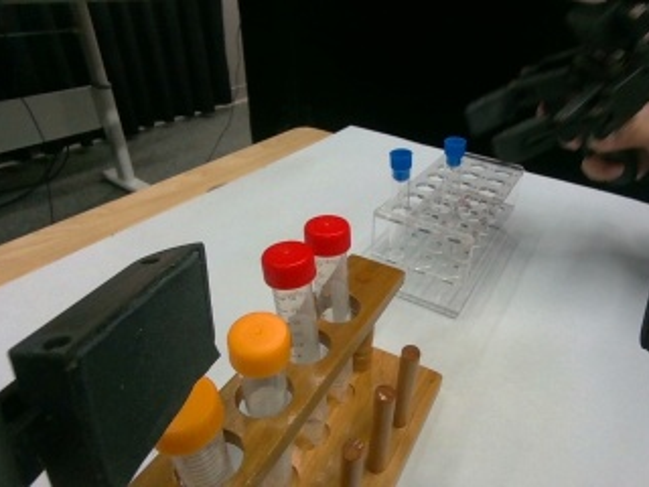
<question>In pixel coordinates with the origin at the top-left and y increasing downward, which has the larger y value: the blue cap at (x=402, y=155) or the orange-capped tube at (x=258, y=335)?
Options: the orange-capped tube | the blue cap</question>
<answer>the orange-capped tube</answer>
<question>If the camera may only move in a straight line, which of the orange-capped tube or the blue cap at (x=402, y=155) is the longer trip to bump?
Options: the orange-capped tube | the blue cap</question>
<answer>the blue cap</answer>
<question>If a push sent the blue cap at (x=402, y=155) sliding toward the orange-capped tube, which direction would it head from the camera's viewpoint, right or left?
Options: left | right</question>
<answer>left</answer>
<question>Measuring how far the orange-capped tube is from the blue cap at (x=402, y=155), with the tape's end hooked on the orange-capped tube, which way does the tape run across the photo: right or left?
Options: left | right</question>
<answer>right</answer>
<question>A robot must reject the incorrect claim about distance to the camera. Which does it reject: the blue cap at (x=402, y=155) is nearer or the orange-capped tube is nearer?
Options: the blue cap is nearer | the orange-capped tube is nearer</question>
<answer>the blue cap is nearer</answer>
